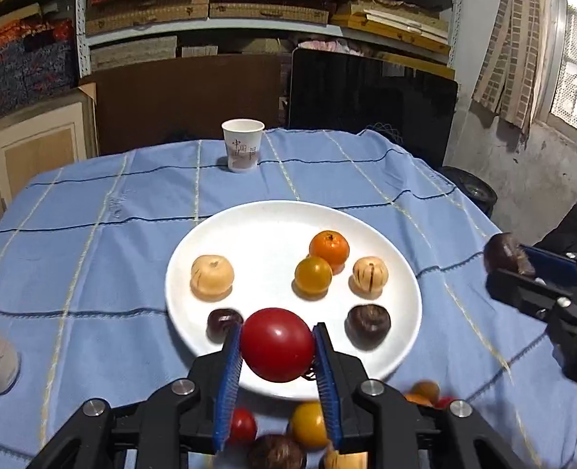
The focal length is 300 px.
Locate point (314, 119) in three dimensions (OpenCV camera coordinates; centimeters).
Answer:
(12.5, -53.5, 129.7)

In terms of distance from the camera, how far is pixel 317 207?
386mm

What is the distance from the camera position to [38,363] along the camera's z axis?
0.641 feet

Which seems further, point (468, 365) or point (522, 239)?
point (522, 239)

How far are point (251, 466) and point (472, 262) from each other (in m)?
0.39

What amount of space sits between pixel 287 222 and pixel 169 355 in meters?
0.22

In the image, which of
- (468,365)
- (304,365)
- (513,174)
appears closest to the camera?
(304,365)

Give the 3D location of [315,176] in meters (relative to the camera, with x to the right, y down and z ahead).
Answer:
(0.049, -0.105, 0.532)

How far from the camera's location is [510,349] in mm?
260

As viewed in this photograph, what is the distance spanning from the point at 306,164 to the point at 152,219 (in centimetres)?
31.2

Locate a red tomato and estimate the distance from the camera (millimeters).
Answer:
(277, 344), 99 millimeters

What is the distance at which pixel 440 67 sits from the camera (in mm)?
1304

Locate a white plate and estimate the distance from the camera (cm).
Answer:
(262, 226), 36.7 cm

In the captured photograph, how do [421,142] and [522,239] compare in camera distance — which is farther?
[421,142]

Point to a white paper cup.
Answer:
(242, 144)

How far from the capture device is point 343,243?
1.059ft

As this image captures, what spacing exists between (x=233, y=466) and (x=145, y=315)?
0.552ft

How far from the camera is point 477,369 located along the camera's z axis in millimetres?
245

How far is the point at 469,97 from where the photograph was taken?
1.37 meters

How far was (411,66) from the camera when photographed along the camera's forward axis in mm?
1271
